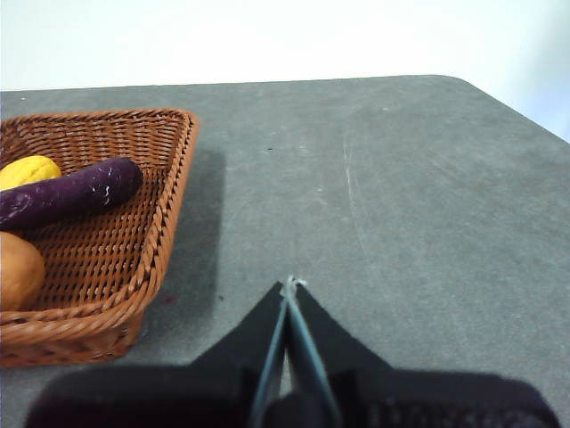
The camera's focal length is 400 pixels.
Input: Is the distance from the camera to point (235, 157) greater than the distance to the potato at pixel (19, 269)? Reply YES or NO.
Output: YES
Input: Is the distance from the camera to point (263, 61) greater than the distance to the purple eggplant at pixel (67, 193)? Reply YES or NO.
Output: YES
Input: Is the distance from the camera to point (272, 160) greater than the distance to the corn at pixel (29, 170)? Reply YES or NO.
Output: YES
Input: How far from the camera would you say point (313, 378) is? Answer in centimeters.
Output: 8.4
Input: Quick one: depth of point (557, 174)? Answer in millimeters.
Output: 428
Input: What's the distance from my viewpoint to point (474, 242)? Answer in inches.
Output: 13.3
